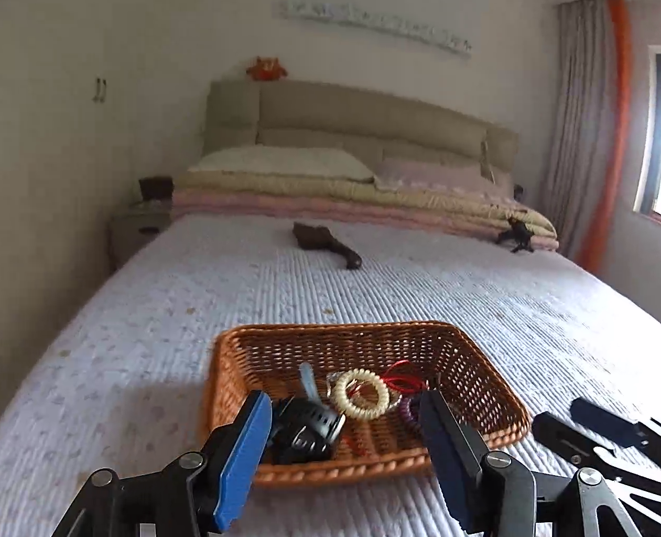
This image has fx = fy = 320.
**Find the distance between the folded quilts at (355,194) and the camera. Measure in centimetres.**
118.7 cm

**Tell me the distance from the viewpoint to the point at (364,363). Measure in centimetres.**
36.2 cm

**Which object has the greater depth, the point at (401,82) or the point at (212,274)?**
the point at (401,82)

